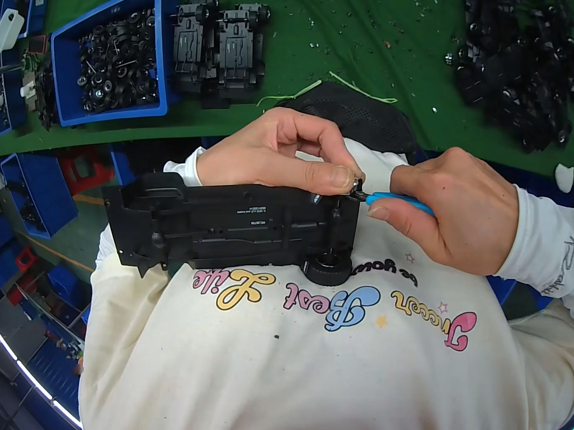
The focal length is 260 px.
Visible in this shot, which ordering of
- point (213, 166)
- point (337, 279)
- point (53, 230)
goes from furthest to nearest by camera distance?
point (53, 230), point (337, 279), point (213, 166)

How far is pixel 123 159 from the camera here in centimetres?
101.6

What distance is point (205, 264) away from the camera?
0.19 metres

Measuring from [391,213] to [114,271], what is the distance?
271 millimetres

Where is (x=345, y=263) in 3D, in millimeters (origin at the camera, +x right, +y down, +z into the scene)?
(49, 40, 210)

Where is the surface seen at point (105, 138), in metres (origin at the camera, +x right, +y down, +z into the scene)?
(-0.636, -0.267, 0.726)

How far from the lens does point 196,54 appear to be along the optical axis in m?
0.44

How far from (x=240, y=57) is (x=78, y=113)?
619 mm

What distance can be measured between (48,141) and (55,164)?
0.71 m

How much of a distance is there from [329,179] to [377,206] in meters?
0.04

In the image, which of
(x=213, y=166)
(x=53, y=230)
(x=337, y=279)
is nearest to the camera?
(x=213, y=166)

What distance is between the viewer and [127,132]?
0.68 meters

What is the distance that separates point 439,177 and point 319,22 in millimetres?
492

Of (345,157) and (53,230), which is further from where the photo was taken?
(53,230)

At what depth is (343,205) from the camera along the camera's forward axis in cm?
19.0

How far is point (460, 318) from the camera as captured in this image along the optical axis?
7.22 inches

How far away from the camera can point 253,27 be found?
0.43 m

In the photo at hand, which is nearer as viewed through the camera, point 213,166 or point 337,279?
point 213,166

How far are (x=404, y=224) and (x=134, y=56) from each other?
701 mm

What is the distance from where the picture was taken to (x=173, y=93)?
52.9cm

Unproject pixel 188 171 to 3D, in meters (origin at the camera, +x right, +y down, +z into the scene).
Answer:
(-0.074, -0.033, 0.185)

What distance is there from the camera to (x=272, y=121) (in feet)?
0.62
